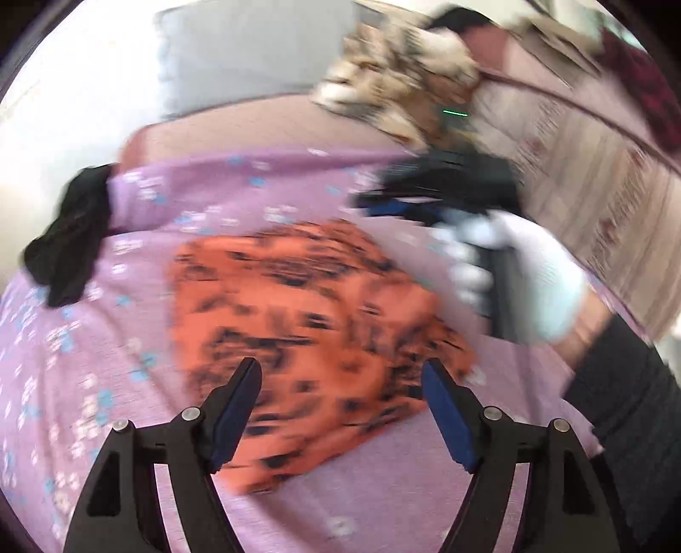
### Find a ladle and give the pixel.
No ladle in view.

### What's the range from the camera to the crumpled patterned cloth at pixel (396, 85)? Roughly is fine. Spell it out.
Fifty-one centimetres.

### From where this photo was taken, how far away is the spot at pixel (235, 275)? Roughly is fine. Spell it out.
Twenty-five centimetres.

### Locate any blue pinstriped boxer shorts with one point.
Not in the image.

### Give the pixel coordinates of an orange floral garment.
(307, 323)

